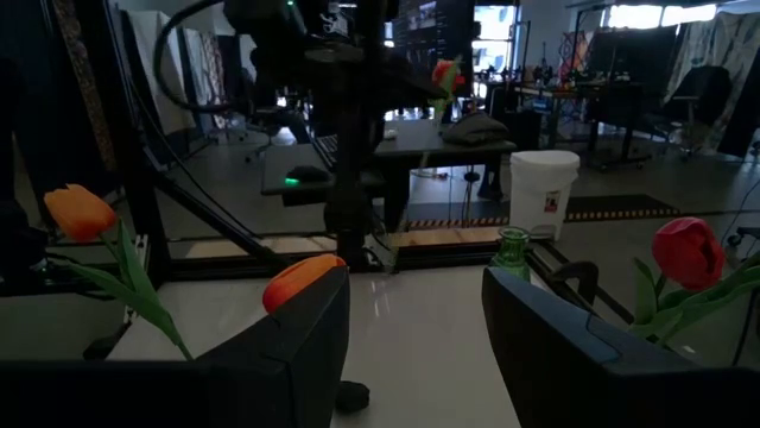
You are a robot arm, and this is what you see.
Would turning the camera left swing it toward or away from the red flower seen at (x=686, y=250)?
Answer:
Away from
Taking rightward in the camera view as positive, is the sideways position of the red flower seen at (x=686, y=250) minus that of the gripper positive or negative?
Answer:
Positive
